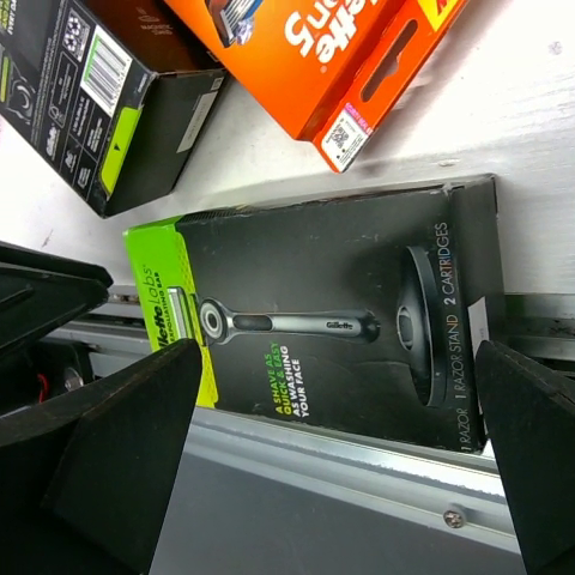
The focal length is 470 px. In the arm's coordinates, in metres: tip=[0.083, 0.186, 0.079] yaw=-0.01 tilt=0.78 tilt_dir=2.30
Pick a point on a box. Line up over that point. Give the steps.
Box: at (326, 310)
Where the gripper would land: (376, 315)
Offset right in the picture: about -0.022 m
Offset up in the picture: about -0.003 m
Picture right, in the arm's axes = (cos(yaw), sin(yaw)) = (cos(-0.01), sin(-0.01)) = (1.000, -0.010)
Picture up, in the arm's axes = (-sin(yaw), cos(yaw)) = (0.010, 1.000)
Move = offset right * picture right + offset up * picture up = -0.022 * (1.000, -0.010) + (-0.003) * (0.010, 1.000) = (-0.022, -0.003) m
Goal = tip + move = (0.083, 0.186) + (-0.022, -0.003) = (0.061, 0.183) m
Distance to move = sqrt((-0.022)^2 + (-0.003)^2) = 0.022 m
Already lined up (within 0.02 m)? 0.022 >= 0.02, so no
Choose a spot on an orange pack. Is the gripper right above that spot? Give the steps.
Orange pack: at (330, 65)
Where the gripper would land: (376, 315)
Offset right in the picture: about -0.042 m
Offset up in the picture: about 0.090 m
Picture right, in the arm's axes = (cos(yaw), sin(yaw)) = (cos(-0.01), sin(-0.01)) = (1.000, -0.010)
Picture up, in the arm's axes = (-sin(yaw), cos(yaw)) = (0.010, 1.000)
Move = offset right * picture right + offset up * picture up = -0.042 * (1.000, -0.010) + 0.090 * (0.010, 1.000) = (-0.041, 0.090) m
Goal = tip + move = (0.083, 0.186) + (-0.041, 0.090) = (0.042, 0.276) m
Distance to move = sqrt((-0.041)^2 + 0.090^2) = 0.099 m
Lined up (within 0.02 m)? 0.099 >= 0.02, so no
